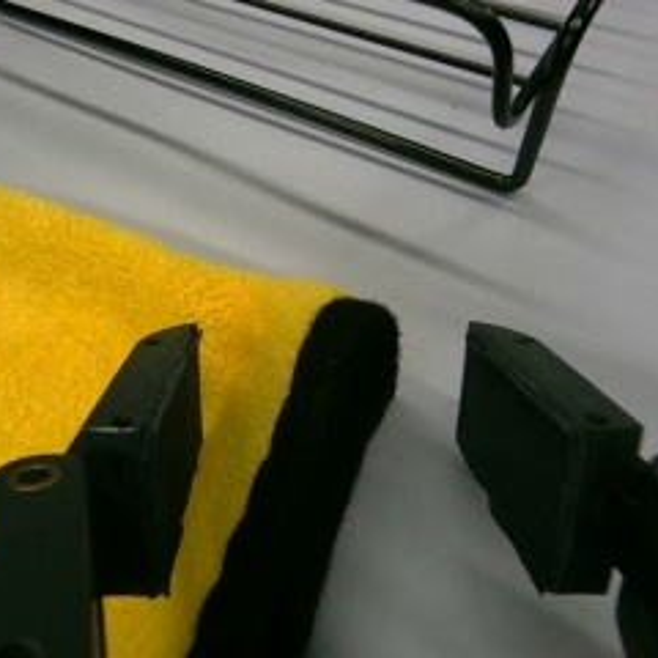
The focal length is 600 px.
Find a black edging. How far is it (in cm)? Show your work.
Location: (256, 620)
Edge pixels: (259, 471), (347, 502)
Size in pixels = sqrt((347 - 259)^2 + (502 - 471)^2) = 93 px
True size ≈ 1.4 cm
Distance from the camera = focal length * true size / size in pixels = 600 * 1.4 / 93 = 9.0 cm
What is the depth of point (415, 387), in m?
0.123
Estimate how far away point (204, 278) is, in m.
0.110
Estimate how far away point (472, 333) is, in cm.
9.3
